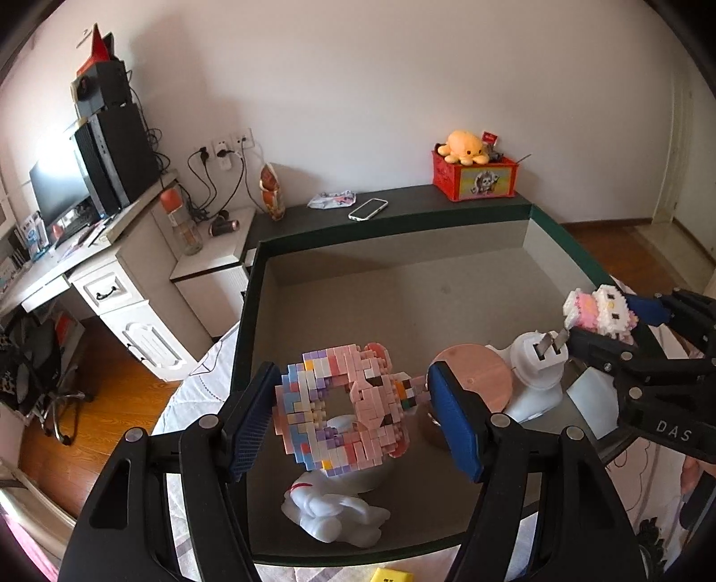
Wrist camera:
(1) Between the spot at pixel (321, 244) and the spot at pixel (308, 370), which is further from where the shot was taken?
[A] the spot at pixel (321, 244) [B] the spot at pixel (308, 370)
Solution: A
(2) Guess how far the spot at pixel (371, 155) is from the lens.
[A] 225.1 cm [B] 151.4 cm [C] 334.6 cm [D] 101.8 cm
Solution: D
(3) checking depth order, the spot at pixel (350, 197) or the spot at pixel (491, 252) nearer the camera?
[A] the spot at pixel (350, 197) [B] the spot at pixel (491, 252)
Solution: B
